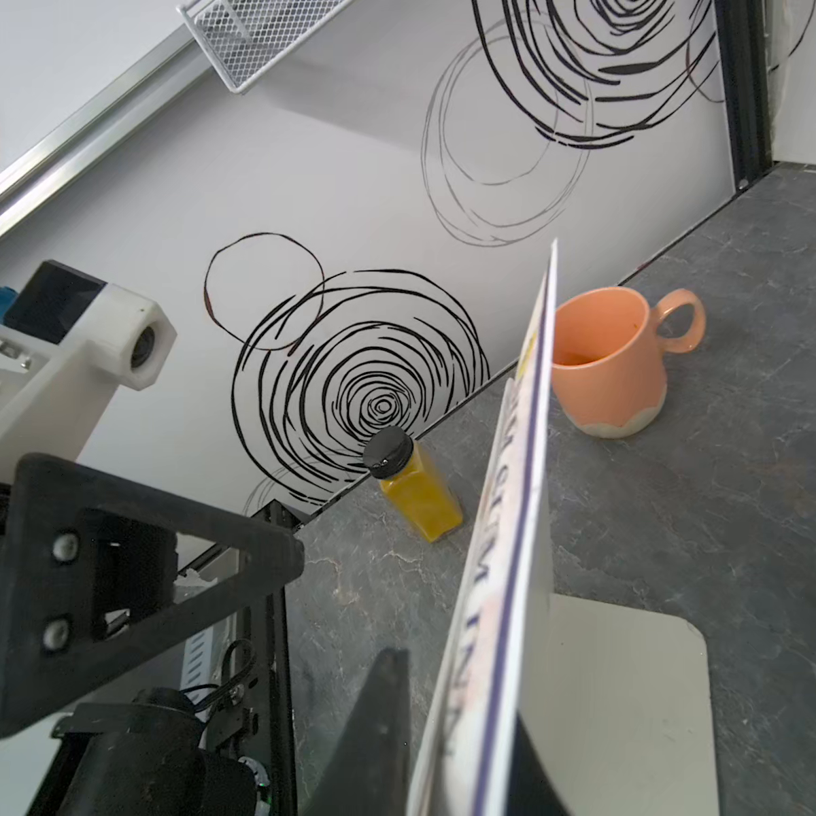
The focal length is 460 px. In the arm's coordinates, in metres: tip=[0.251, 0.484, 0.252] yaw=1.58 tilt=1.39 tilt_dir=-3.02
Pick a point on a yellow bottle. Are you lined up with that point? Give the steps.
Yellow bottle: at (420, 495)
Where the gripper would land, going straight down: below the picture
Error right in the picture ≈ -0.108 m
Error up in the picture ≈ 0.216 m
Picture right, in the arm's axes = (cos(yaw), sin(yaw)) = (cos(1.58), sin(1.58)) = (-0.009, 1.000)
Picture up, in the arm's axes = (-sin(yaw), cos(yaw)) = (-1.000, -0.009)
Move = error right · picture right + error up · picture up = -0.108 · (-0.009, 1.000) + 0.216 · (-1.000, -0.009) = (-0.215, -0.110) m
Target = tip + move = (0.251, 0.484) + (-0.215, -0.110) = (0.036, 0.374) m
Length of the move = √((-0.215)² + (-0.110)²) = 0.242 m
Lined up (within 0.02 m)? 0.242 ≥ 0.02, so no
